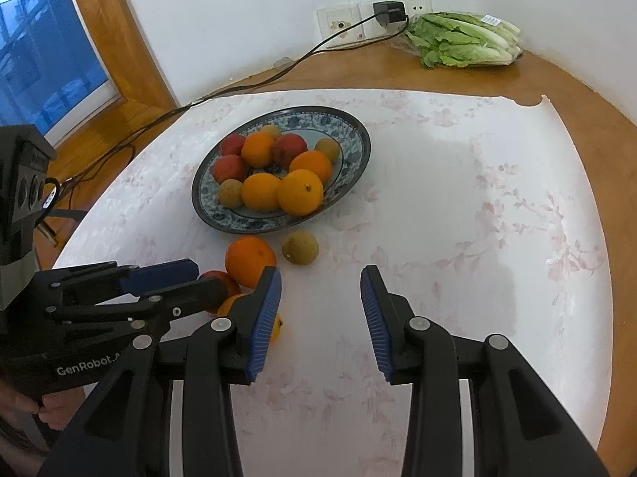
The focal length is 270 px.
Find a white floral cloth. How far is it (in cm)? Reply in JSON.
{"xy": [475, 217], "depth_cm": 17.8}
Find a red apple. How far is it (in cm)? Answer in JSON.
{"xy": [228, 282], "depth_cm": 16.3}
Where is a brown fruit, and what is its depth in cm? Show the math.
Position in the image: (300, 247)
Edge pixels: (291, 263), (310, 233)
Apparent span = √((310 − 291)² + (263 − 233)²) = 36 px
Actual span ≈ 2.4 cm
Distance from the camera = focal length × actual span ÷ apparent span = 270 × 2.4 ÷ 36 = 18.0 cm
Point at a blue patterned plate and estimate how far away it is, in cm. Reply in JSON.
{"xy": [357, 146], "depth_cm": 24.1}
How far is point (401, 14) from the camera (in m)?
0.408
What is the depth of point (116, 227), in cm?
27.0
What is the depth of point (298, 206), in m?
0.185
